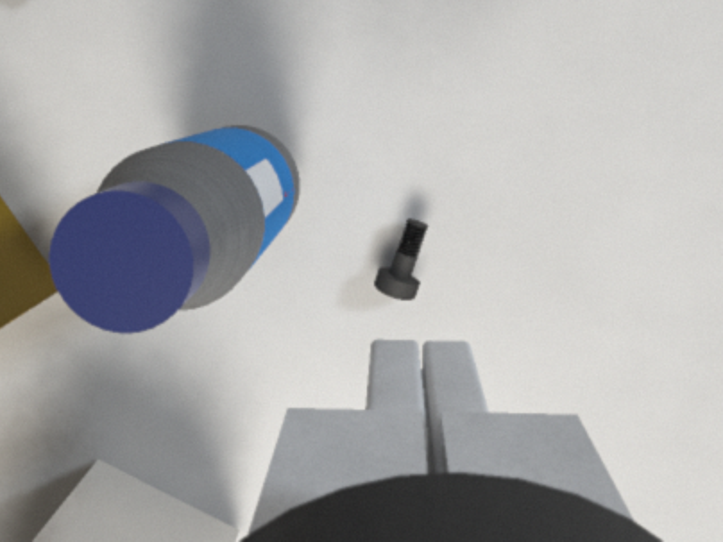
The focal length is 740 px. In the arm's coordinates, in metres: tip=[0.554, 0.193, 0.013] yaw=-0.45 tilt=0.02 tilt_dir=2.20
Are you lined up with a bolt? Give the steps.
Bolt: pixel (403, 265)
Where the gripper would land: (414, 262)
Gap right in the picture ~ -0.004 m
Gap up in the picture ~ -0.001 m
Picture right, in the arm's axes = (cos(yaw), sin(yaw)) = (cos(-0.45), sin(-0.45)) = (0.900, -0.435)
Picture up, in the arm's axes = (-sin(yaw), cos(yaw)) = (0.435, 0.900)
Move = gap right * picture right + gap up * picture up = -0.004 * (0.900, -0.435) + (-0.001) * (0.435, 0.900) = (-0.004, 0.001) m
Goal = tip + move = (0.554, 0.193) + (-0.004, 0.001) = (0.550, 0.194) m
Length of the move = sqrt((-0.004)**2 + 0.001**2) = 0.004 m
Lined up (within 0.02 m)? 0.004 < 0.02, so yes
